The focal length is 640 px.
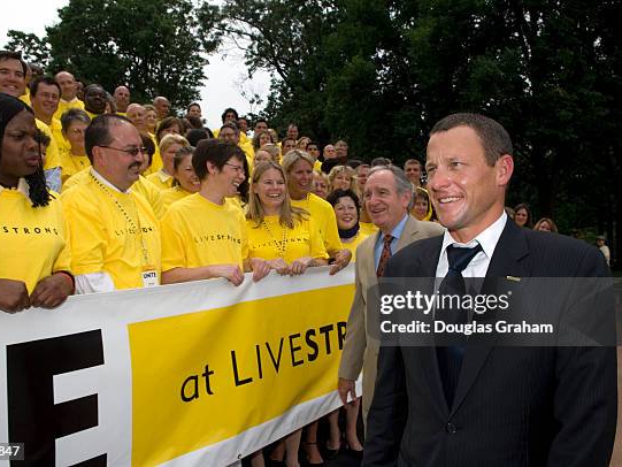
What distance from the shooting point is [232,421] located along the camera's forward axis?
4104 millimetres

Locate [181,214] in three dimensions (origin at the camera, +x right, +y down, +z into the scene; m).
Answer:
(-0.90, -0.13, 4.42)

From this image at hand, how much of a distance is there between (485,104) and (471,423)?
19.7 meters

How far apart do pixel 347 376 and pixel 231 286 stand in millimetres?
980

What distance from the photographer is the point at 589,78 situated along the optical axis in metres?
19.3

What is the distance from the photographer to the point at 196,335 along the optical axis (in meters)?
3.89

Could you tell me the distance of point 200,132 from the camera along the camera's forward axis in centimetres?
939

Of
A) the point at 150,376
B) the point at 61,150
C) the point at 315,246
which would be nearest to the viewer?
the point at 150,376

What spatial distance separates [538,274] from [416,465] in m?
0.77

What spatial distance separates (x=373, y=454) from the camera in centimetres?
241

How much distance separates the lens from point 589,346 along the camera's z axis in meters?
1.99

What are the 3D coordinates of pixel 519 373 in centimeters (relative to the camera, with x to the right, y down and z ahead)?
(66, 44, 202)

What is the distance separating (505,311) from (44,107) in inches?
265

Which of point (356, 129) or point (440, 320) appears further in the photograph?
point (356, 129)

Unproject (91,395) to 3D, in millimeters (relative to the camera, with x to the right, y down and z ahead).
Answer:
(-1097, 807, 3185)

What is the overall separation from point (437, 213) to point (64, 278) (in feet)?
6.23

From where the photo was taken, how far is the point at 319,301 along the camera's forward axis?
523 cm

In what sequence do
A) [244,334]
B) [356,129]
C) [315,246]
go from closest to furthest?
[244,334] → [315,246] → [356,129]

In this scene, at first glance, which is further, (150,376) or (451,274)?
(150,376)

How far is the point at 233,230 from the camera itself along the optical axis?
4.66 meters

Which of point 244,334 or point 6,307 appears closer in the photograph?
point 6,307

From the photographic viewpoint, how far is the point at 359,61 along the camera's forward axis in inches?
957

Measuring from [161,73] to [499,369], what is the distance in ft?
157
